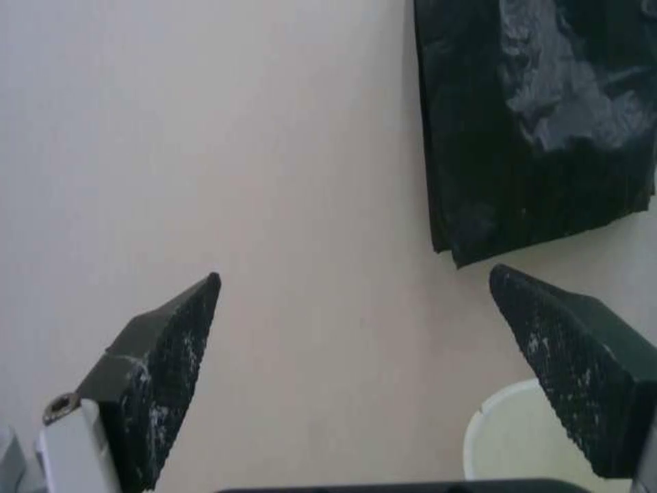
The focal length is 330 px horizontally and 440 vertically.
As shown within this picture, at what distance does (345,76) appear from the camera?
1.333ft

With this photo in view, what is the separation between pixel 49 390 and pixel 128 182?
0.918ft

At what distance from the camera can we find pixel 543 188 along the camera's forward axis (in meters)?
0.390

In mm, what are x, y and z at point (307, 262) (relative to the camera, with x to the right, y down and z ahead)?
(-28, 13, 457)

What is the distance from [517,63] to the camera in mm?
367

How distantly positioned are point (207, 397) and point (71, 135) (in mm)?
318

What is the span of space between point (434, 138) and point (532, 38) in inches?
5.08

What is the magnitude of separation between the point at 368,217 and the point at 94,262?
0.374 meters

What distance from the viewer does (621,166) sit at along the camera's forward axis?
38.7cm

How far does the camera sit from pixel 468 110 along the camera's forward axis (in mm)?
384

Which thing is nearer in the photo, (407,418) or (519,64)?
(519,64)

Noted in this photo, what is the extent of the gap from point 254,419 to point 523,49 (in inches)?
20.04

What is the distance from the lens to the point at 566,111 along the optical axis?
1.240 feet

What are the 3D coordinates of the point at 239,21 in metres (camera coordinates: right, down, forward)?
(-0.103, -0.201, 0.389)

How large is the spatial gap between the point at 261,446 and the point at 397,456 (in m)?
0.216

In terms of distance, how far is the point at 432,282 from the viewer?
1.540 feet

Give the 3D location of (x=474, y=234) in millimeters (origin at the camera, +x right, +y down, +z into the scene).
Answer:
(180, -14, 408)

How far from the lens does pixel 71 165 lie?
42.1cm

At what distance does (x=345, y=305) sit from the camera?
47.3cm
